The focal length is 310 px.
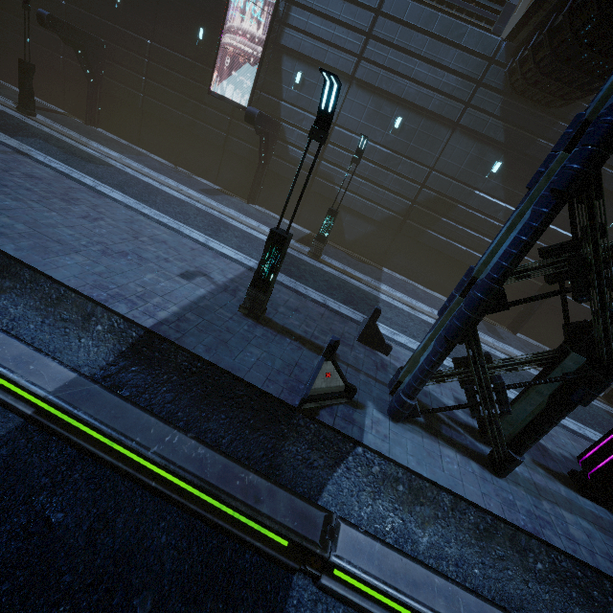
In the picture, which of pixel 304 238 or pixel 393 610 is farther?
pixel 304 238

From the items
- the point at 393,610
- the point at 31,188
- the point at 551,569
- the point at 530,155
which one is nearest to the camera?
the point at 393,610

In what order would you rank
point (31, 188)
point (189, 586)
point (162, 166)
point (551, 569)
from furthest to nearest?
point (162, 166), point (31, 188), point (551, 569), point (189, 586)

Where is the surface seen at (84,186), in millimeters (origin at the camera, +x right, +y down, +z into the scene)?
(-8342, -4522, 11531)

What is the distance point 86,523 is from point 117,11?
25.9 m

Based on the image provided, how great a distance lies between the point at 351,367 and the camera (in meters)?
8.32

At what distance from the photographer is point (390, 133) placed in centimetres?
1678

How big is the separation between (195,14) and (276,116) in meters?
6.90

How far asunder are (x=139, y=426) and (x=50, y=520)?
1486mm

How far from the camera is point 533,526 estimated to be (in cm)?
608

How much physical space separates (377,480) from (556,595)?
3840 millimetres

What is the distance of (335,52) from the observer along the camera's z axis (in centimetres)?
1592

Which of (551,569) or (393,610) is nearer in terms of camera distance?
(393,610)

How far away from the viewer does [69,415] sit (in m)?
4.84

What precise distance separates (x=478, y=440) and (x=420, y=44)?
17.7 meters

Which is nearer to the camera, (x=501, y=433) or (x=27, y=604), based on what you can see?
(x=27, y=604)

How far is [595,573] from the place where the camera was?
19.2ft

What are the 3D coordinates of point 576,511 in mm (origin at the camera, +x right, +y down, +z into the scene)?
(6113, 4658, 6949)

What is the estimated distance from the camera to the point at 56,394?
195 inches

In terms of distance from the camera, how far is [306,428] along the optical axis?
6.25 m

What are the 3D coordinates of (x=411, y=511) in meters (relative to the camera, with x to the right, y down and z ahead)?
(2.05, 4.01, 5.98)

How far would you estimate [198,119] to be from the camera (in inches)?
745

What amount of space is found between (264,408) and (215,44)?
815 inches
